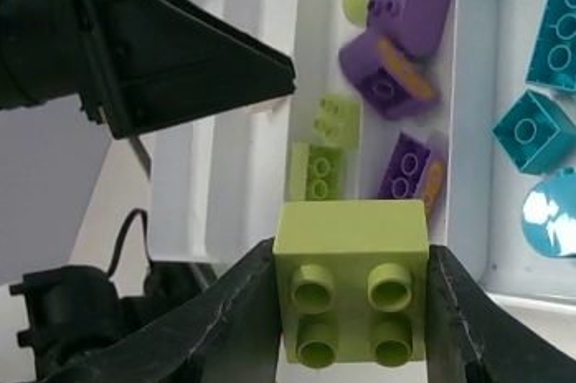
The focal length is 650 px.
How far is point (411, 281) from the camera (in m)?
0.137
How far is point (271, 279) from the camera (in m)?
0.127
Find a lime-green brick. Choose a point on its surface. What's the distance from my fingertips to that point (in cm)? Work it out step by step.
Where the fingertips would meet: at (354, 257), depth ≈ 14.9 cm
Lime-green brick: at (352, 279), depth ≈ 13.9 cm
Forward = object depth − fingertip depth = 13.9 − 14.9 = -1.0 cm
Right of the fingertips ≈ 0.0 cm
Down from the fingertips ≈ 0.4 cm
Total distance = √(forward² + right² + down²) = √((-1.0)² + 0.0² + 0.4²) = 1.1 cm
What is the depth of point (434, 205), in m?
0.391
